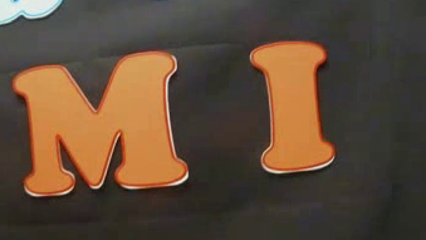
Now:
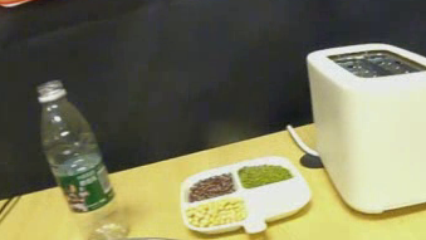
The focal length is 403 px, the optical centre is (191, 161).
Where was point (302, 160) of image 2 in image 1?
out of view
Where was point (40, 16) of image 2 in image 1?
[152, 200]
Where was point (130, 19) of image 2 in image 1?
[230, 215]
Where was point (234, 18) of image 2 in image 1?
[315, 223]
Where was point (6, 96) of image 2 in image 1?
out of view
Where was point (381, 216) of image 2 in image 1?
out of view
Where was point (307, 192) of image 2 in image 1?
out of view
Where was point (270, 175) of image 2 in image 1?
out of view
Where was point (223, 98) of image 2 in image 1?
out of view
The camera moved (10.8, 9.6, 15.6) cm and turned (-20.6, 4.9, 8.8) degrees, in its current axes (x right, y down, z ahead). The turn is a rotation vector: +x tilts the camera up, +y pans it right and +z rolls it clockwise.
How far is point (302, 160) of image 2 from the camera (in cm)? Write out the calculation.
In image 1: out of view, so can't triangulate
Estimated depth ≈ 52.5 cm
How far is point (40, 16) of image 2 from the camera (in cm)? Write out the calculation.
In image 1: (152, 200)
Lens distortion: too large to triangulate
Estimated depth ≈ 61.4 cm
